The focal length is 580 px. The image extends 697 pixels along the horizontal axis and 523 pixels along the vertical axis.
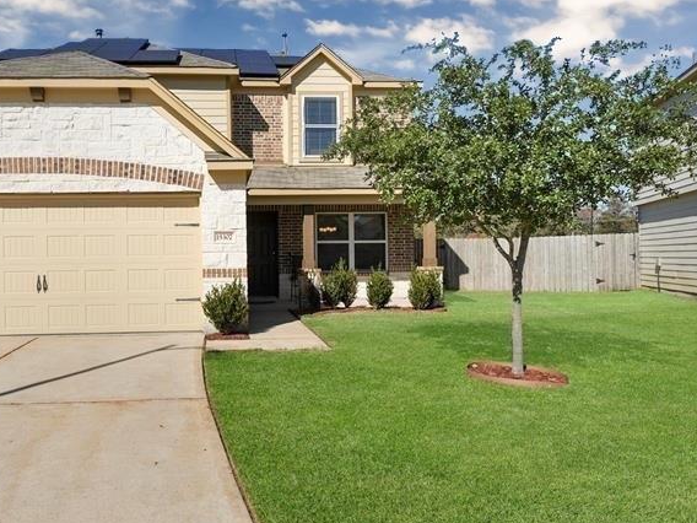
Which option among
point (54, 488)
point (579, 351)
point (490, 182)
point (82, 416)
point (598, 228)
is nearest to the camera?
point (54, 488)

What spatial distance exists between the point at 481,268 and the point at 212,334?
41.3ft

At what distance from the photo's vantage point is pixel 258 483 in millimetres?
3924

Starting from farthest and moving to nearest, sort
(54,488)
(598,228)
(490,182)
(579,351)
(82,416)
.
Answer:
(598,228) → (579,351) → (490,182) → (82,416) → (54,488)

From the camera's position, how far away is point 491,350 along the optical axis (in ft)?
30.3

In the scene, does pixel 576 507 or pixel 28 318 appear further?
pixel 28 318

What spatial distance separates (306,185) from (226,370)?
764cm

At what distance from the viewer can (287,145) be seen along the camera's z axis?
1552cm

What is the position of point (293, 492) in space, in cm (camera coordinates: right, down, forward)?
(-37, 151, 379)

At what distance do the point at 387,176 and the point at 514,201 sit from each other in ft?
4.91

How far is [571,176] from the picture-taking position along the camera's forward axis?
6.75 m

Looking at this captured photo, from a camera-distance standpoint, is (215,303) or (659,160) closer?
(659,160)

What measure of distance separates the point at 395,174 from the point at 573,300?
11.8 metres

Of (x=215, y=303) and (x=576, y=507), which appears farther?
(x=215, y=303)

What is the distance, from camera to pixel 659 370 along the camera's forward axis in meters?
8.07

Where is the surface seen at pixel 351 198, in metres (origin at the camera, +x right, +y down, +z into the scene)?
(0.00, -1.56, 14.48)

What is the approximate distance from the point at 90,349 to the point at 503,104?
6.64 meters

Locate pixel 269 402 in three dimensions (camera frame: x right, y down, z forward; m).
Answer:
(-0.83, 1.44, 5.90)

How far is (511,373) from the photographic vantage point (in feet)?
24.2

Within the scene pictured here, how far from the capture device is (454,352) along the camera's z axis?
8859 mm

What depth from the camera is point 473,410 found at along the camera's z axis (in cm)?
587

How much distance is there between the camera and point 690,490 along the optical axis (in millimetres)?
4232

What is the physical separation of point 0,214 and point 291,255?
7313 millimetres
